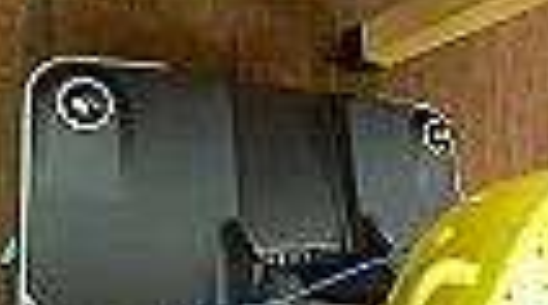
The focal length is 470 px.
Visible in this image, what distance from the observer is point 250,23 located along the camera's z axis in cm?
93.9

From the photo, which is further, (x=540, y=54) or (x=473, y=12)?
(x=540, y=54)

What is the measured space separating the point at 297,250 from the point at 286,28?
0.54 metres

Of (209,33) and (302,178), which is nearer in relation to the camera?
(302,178)

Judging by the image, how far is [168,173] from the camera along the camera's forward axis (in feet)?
1.72

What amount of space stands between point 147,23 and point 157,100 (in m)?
0.35

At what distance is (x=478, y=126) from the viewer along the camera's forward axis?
4.179 ft

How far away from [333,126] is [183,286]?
12.69 inches

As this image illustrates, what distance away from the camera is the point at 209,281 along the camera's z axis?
1.678 ft

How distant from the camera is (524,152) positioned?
4.517 ft

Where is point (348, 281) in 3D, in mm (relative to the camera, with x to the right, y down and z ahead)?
(82, 142, 505)

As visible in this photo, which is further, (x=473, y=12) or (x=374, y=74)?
(x=374, y=74)

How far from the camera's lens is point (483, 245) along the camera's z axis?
0.471 feet

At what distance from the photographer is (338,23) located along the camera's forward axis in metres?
1.05

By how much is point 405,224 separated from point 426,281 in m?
0.57

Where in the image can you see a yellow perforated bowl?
(545, 292)

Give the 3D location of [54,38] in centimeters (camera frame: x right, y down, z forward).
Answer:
(-34.1, -17.7, 75.4)

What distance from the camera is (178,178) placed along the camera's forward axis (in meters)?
0.53
